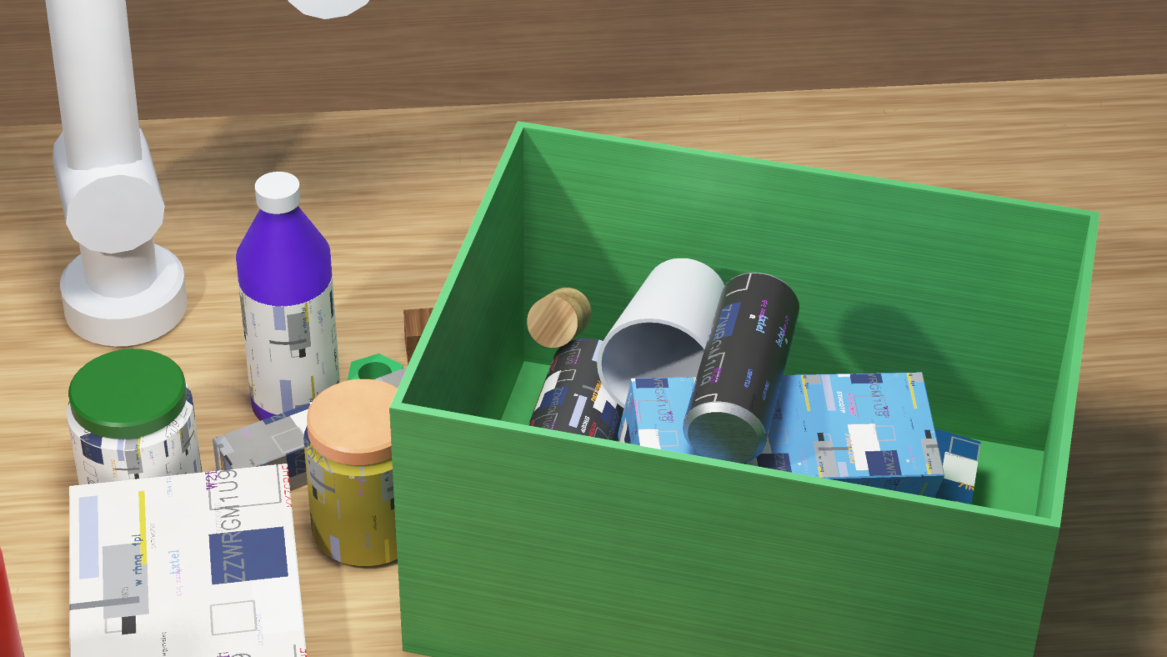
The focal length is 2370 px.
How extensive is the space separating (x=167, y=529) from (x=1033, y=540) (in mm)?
574

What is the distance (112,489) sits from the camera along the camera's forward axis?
1.601 m

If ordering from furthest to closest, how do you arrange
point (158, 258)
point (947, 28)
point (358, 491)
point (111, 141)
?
point (947, 28) > point (158, 258) > point (111, 141) > point (358, 491)

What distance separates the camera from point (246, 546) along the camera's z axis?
1563mm

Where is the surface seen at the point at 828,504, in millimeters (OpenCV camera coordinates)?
(143, 103, 1385)

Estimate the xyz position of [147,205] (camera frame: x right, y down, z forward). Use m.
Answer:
(-0.316, -0.089, 1.716)

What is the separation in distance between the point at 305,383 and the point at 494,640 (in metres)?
0.267

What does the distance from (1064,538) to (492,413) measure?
412 mm

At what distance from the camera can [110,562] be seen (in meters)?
1.550

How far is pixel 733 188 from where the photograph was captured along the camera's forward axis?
1.627m

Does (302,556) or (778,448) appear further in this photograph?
(302,556)

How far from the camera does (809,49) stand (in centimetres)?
325.5

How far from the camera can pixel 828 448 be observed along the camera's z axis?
1.513 m

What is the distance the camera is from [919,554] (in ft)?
4.573

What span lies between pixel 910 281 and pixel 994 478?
0.162 metres

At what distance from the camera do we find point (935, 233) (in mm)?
1610

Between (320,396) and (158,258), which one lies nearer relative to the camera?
(320,396)
